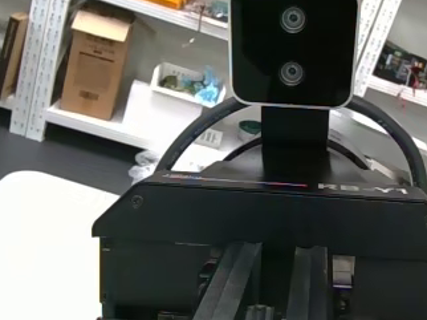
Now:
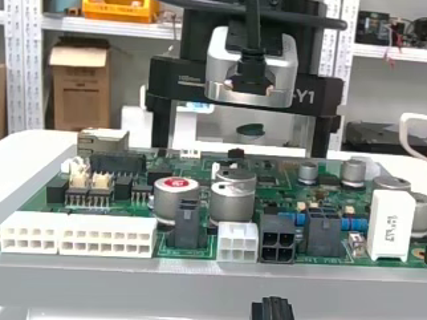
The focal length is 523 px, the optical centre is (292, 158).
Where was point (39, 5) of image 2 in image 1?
out of view
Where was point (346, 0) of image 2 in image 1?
[374, 32]
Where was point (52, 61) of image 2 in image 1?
[74, 25]
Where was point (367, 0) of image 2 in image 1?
[398, 31]
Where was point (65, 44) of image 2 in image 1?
[91, 9]
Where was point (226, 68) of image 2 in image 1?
moved
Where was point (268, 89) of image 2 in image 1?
moved
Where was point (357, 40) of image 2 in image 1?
[375, 73]
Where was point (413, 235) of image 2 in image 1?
out of view
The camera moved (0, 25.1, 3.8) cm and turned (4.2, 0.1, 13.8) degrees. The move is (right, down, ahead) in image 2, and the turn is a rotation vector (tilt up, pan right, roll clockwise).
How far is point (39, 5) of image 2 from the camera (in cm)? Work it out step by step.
In image 1: out of view, so can't triangulate
Depth by eye ≈ 222.6 cm
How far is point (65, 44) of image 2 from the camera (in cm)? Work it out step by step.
In image 1: (91, 9)
Lens distortion: small
Corrected for the turn = (91, 9) rotated by (-4.2, -0.1, -13.8) degrees = (68, 100)
Parallax in y = 100 - 44 = 56 px
Pixels from centre = 100 - 158 = -58 px
Depth = (focal length * move down - pixels from centre * move ahead) / parallax = (523 * 25.1 - (-58) * 3.8) / 56 = (13127.3 - (-220.4)) / 56 = 13347.7 / 56 = 238.4 cm
